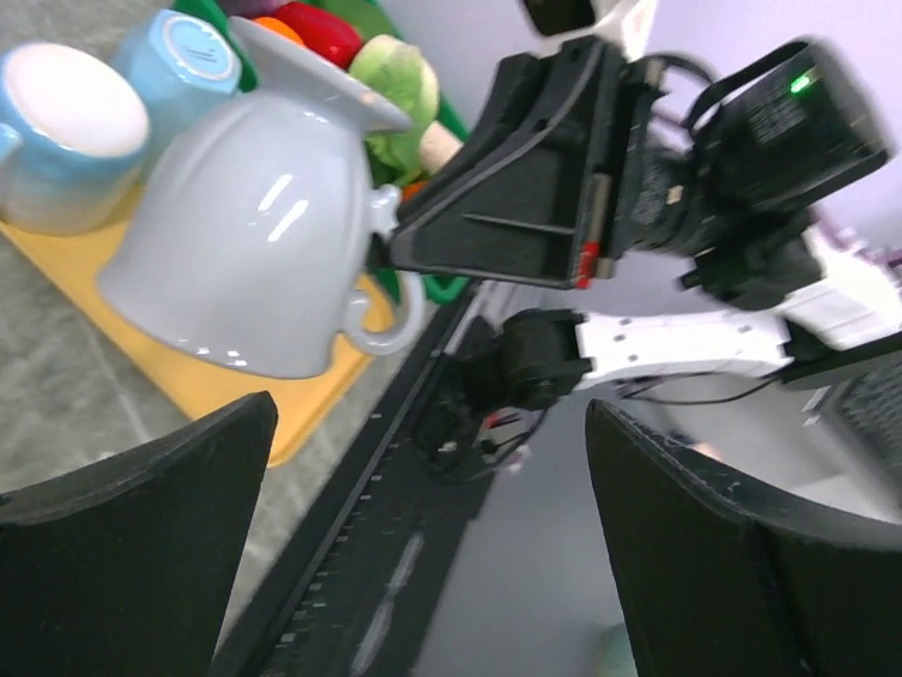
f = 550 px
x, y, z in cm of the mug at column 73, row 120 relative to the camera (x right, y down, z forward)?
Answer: (-21.2, -12.5, 30.8)
